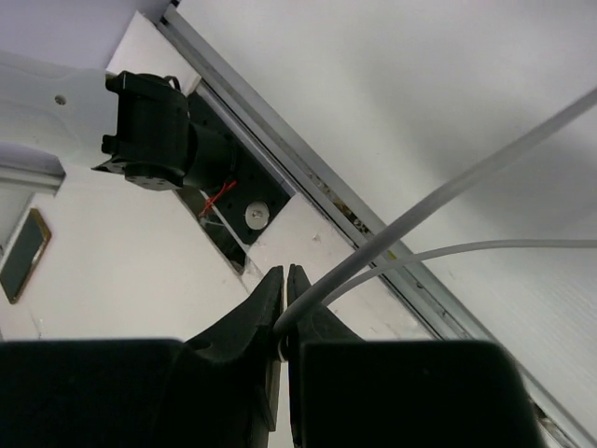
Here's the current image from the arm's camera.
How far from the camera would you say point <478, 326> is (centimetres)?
Roughly 27.0 cm.

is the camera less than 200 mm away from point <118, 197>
no

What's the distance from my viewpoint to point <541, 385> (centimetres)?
About 24.8 cm.

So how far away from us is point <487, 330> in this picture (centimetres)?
Looks like 26.7 cm.

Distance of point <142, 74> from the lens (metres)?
It's roughly 0.287 m from the lens.

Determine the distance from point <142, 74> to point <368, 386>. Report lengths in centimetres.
I'd say 31.7 cm.

